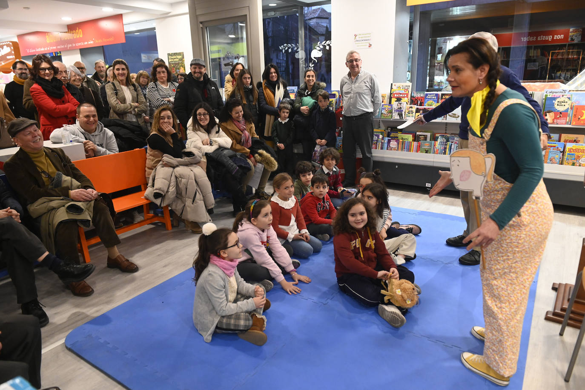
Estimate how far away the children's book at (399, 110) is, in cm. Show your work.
Opposite edges: (399, 101), (399, 118)
Physical span ≈ 25.1 cm
Span in the image = 118 - 101 = 17 px
Focal length ≈ 380 px
Depth = focal length * physical span / span in the image = 380 * 25.1 / 17 = 561.1 cm
